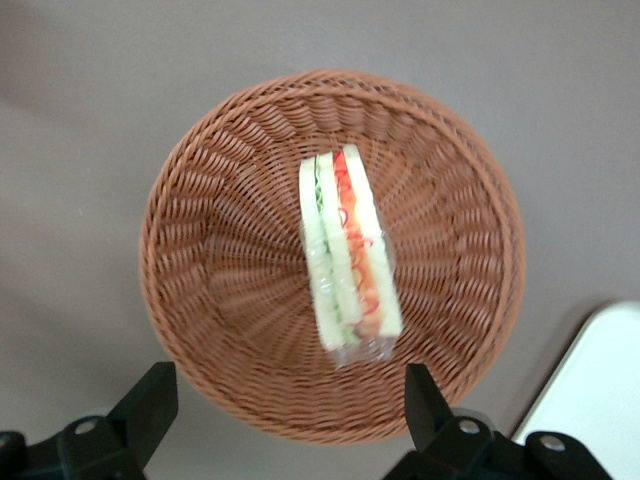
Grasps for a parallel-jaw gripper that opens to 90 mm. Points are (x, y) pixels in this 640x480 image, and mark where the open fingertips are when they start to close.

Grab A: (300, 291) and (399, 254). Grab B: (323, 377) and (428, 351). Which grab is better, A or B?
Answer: A

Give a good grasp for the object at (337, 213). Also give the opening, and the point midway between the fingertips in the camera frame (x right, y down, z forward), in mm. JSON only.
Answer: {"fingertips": [[292, 284], [408, 259]], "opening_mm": 76, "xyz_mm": [17, 17, 247]}

